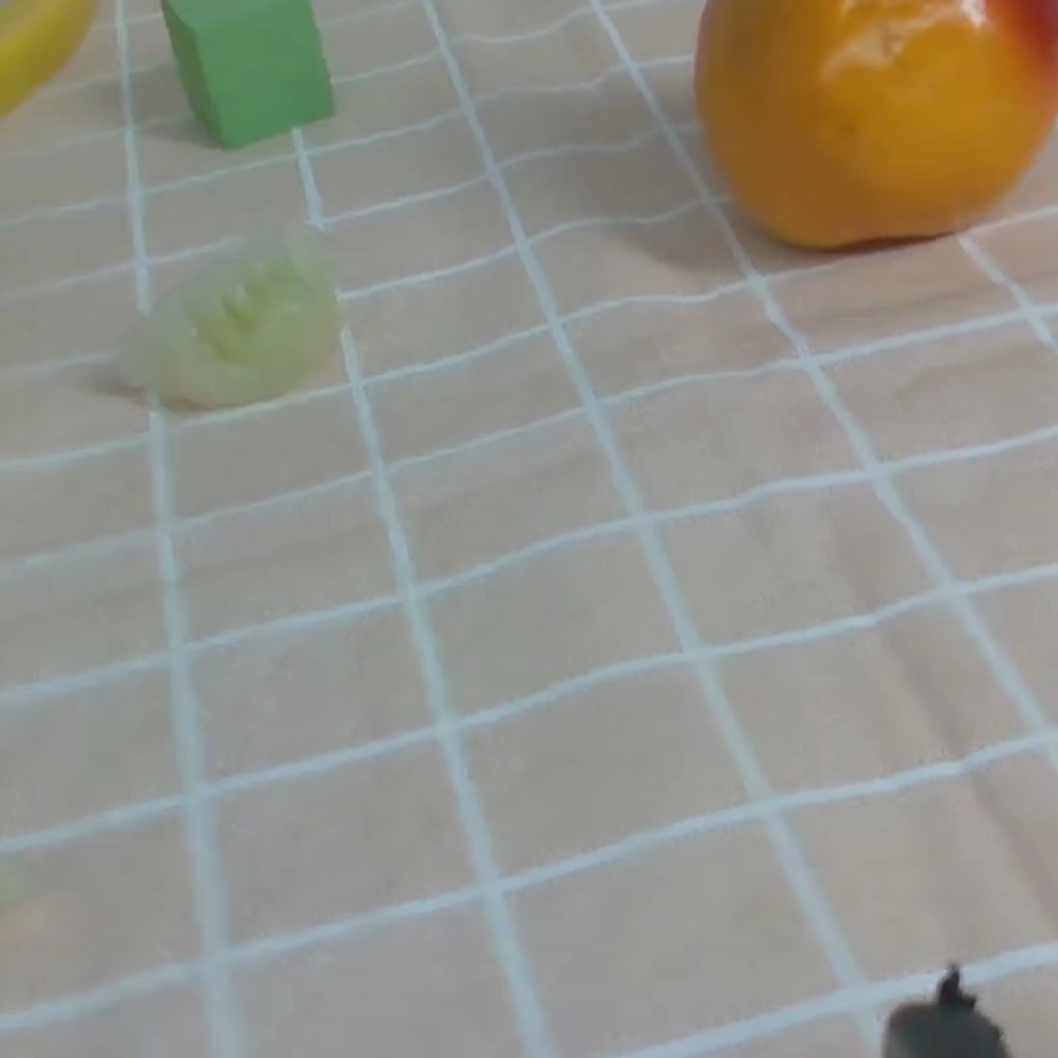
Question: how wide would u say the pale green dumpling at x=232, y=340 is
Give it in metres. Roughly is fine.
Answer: 0.03 m

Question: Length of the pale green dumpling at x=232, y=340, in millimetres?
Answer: 52 mm

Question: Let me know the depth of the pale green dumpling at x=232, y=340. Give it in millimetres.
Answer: 406 mm

